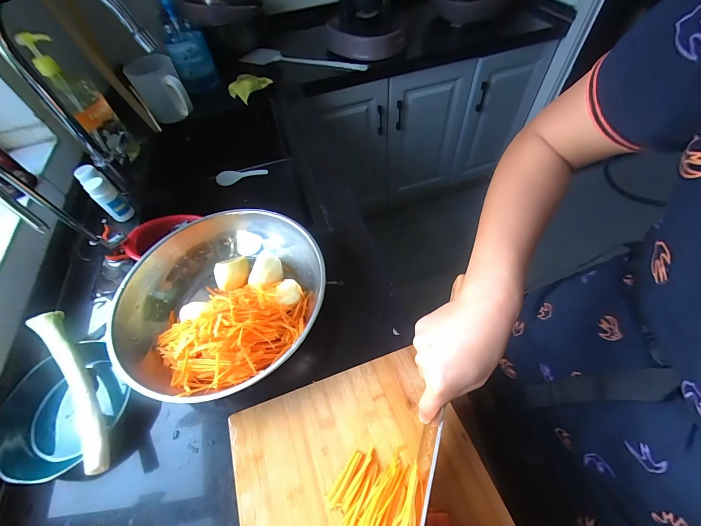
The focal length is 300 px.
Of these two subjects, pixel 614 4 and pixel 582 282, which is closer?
pixel 582 282

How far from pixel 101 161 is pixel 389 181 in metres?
1.056

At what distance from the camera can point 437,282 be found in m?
1.926

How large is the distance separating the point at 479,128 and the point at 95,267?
4.772 ft

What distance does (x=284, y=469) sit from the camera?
0.352 metres

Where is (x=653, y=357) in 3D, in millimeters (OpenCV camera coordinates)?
(307, 96, 302)

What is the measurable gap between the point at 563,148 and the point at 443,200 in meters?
1.360

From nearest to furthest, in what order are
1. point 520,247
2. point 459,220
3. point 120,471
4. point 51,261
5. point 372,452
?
1. point 520,247
2. point 372,452
3. point 120,471
4. point 51,261
5. point 459,220

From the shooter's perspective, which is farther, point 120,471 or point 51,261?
point 51,261

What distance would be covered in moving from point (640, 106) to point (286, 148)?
1.055 m

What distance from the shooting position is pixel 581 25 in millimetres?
1016

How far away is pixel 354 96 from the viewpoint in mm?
1082

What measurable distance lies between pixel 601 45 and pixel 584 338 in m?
1.222

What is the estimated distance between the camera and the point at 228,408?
1.342 ft

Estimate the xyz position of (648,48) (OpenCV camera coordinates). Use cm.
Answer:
(20.4, -14.8, 20.5)

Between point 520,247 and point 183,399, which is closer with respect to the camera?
point 520,247

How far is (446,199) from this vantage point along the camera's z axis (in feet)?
5.306

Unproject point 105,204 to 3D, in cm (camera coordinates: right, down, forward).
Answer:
(-50.1, -12.0, 61.0)

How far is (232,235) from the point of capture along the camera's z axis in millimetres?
533

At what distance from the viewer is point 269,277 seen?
1.603ft

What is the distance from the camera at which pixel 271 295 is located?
1.448 ft

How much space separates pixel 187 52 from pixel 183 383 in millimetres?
1010

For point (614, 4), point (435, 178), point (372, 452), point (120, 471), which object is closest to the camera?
point (372, 452)
